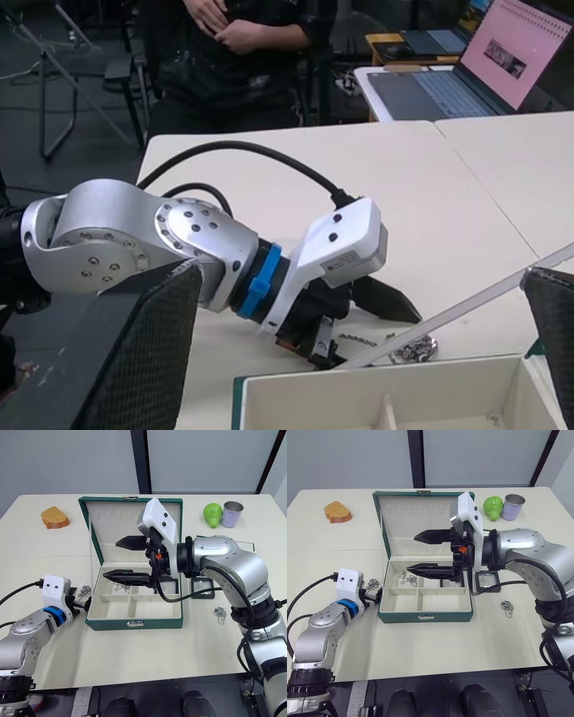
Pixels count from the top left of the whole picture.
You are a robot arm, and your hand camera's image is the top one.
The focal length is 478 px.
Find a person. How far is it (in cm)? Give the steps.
Position in the image: (243, 11)
Endpoints: (145, 42), (327, 42)
Size in pixels = 327 - 145 = 182 px
Physical size ≈ 49.7 cm
Depth = focal length · physical size / size in pixels = 478 · 49.7 / 182 = 130.5 cm
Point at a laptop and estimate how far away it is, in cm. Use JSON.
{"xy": [511, 52], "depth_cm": 103.5}
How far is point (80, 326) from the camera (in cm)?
6.9
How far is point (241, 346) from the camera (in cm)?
35.4
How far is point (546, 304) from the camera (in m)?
0.097
